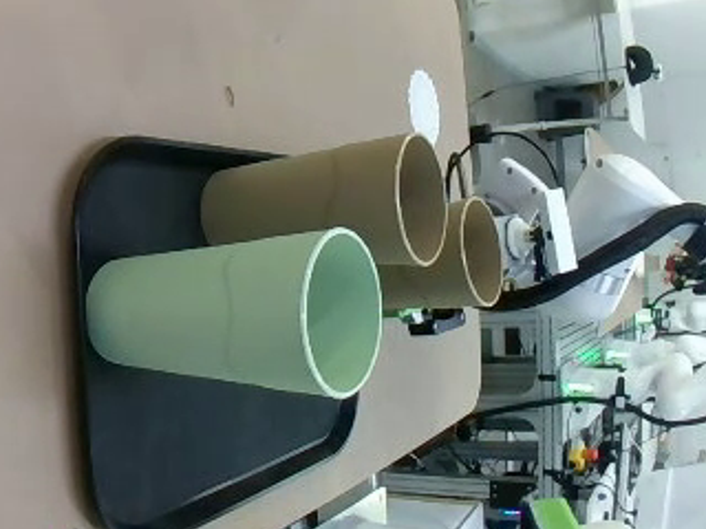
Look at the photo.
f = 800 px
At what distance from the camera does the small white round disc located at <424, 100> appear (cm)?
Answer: Somewhere near 96.5 cm.
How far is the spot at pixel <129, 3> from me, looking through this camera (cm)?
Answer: Looks like 49.7 cm.
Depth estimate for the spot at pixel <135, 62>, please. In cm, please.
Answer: Somewhere near 50.4 cm.
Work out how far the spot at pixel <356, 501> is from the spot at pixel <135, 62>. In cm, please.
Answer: Roughly 74.4 cm in a straight line.
